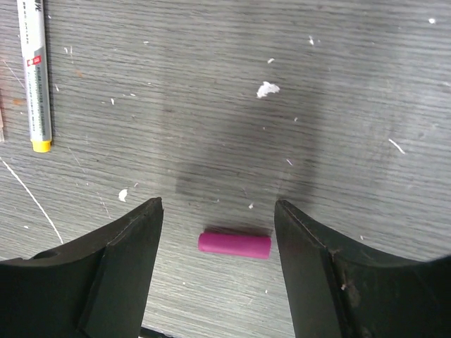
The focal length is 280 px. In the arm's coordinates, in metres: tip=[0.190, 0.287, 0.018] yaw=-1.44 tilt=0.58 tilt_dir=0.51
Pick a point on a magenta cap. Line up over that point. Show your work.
Magenta cap: at (254, 246)
Going straight down, the gripper lands at: (221, 199)
Offset right in the image ≈ 0.021 m
Offset up in the image ≈ -0.026 m
Image right, in the arm's axes = (cos(yaw), sin(yaw)) = (cos(-1.44), sin(-1.44)) = (0.130, -0.991)
Image up, in the arm's axes = (-sin(yaw), cos(yaw)) = (0.991, 0.130)
Move = offset right × image right + offset up × image up = 0.021 × (0.130, -0.991) + (-0.026) × (0.991, 0.130) = (-0.023, -0.024) m
Target = tip + move = (0.190, 0.287) + (-0.023, -0.024) = (0.167, 0.263) m
Distance to move = √((-0.023)² + (-0.024)²) = 0.033 m
Lined up before moving (within 0.02 m)? 0.033 ≥ 0.02, so no
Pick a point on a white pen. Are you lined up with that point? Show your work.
White pen: at (27, 22)
Going straight down, the gripper lands at: (221, 199)
Offset right in the image ≈ -0.093 m
Offset up in the image ≈ 0.092 m
Image right, in the arm's axes = (cos(yaw), sin(yaw)) = (cos(-1.44), sin(-1.44)) = (0.130, -0.991)
Image up, in the arm's axes = (-sin(yaw), cos(yaw)) = (0.991, 0.130)
Move = offset right × image right + offset up × image up = -0.093 × (0.130, -0.991) + 0.092 × (0.991, 0.130) = (0.079, 0.104) m
Target = tip + move = (0.190, 0.287) + (0.079, 0.104) = (0.269, 0.391) m
Distance to move = √(0.079² + 0.104²) = 0.131 m
Lined up (within 0.02 m)? 0.131 ≥ 0.02, so no
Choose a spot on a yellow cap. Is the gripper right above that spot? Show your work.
Yellow cap: at (39, 146)
Going straight down, the gripper lands at: (221, 199)
Offset right in the image ≈ -0.106 m
Offset up in the image ≈ 0.028 m
Image right, in the arm's axes = (cos(yaw), sin(yaw)) = (cos(-1.44), sin(-1.44)) = (0.130, -0.991)
Image up, in the arm's axes = (-sin(yaw), cos(yaw)) = (0.991, 0.130)
Move = offset right × image right + offset up × image up = -0.106 × (0.130, -0.991) + 0.028 × (0.991, 0.130) = (0.014, 0.109) m
Target = tip + move = (0.190, 0.287) + (0.014, 0.109) = (0.204, 0.396) m
Distance to move = √(0.014² + 0.109²) = 0.110 m
Lined up (within 0.02 m)? 0.110 ≥ 0.02, so no
